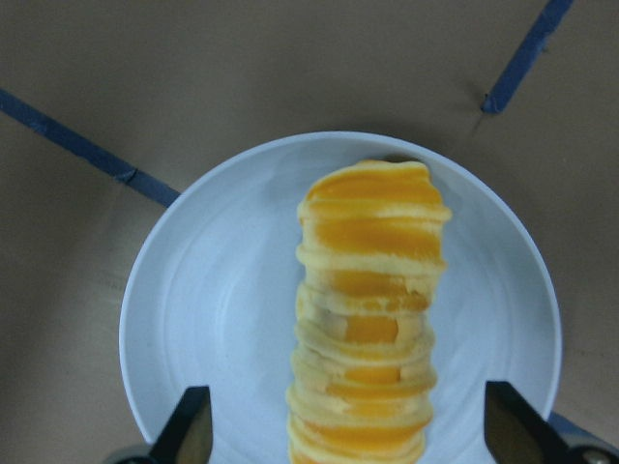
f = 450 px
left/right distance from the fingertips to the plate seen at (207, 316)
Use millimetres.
Just about 64mm left.
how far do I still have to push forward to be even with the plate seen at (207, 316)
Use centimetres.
The plate seen at (207, 316): 6.8cm.
